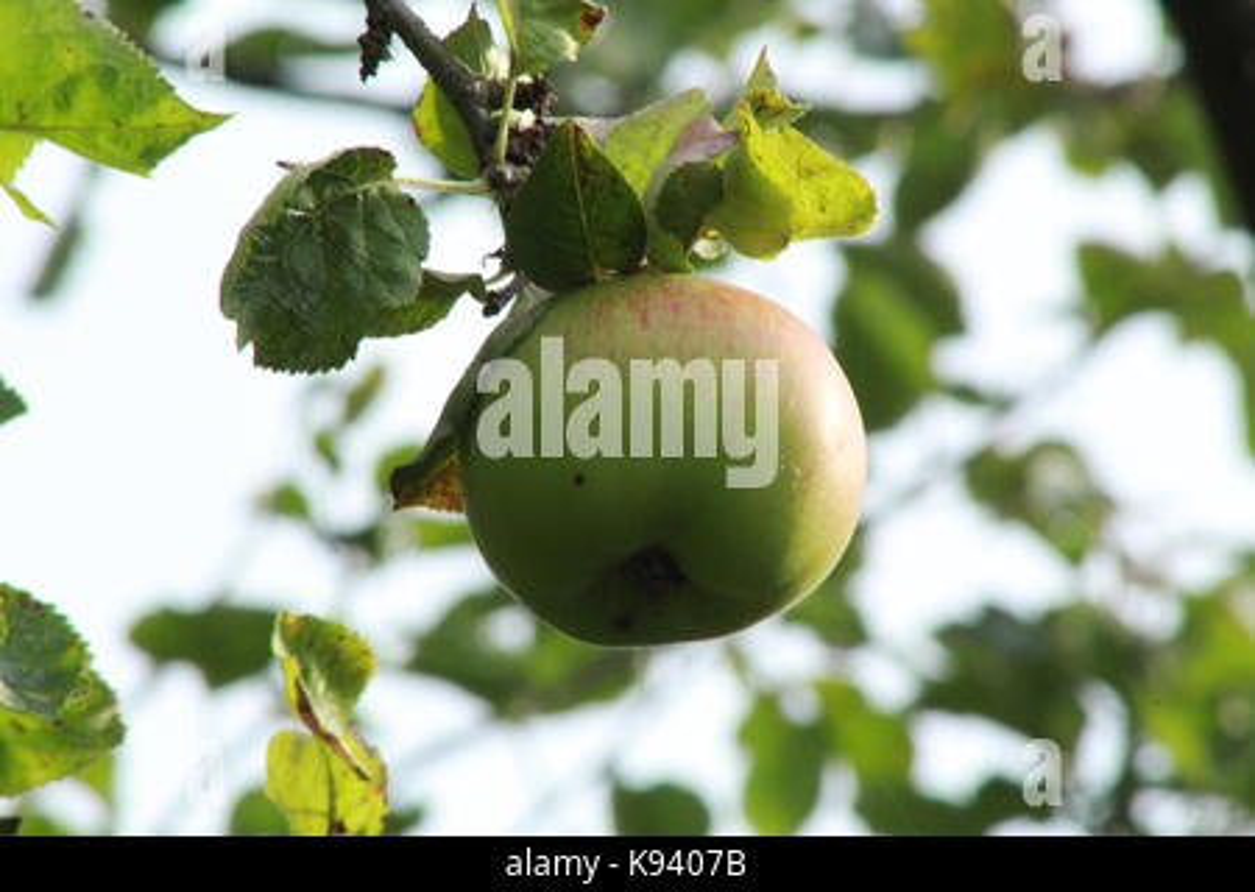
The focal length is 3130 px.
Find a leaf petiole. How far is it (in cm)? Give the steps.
Position in the image: (447, 185)
Edge pixels: (397, 182), (492, 190)
Apparent size = √((492 - 397)² + (190 - 182)²) = 95 px
Actual size ≈ 1.8 cm
Distance = focal length · actual size / apparent size = 3130 · 1.8 / 95 = 59.3 cm
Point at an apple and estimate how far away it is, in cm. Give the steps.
Position in the image: (665, 480)
Edge pixels: (464, 494), (860, 427)
Apparent size = √((860 - 464)² + (494 - 427)²) = 402 px
Actual size ≈ 7.2 cm
Distance = focal length · actual size / apparent size = 3130 · 7.2 / 402 = 56.1 cm
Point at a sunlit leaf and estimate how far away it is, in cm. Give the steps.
Position in the image: (324, 263)
Edge pixels: (255, 360), (394, 160)
Apparent size = √((394 - 255)² + (360 - 160)²) = 244 px
Actual size ≈ 4.5 cm
Distance = focal length · actual size / apparent size = 3130 · 4.5 / 244 = 57.7 cm
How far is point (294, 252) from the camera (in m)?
0.568
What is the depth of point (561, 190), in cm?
57.4
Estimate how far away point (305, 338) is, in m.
0.573
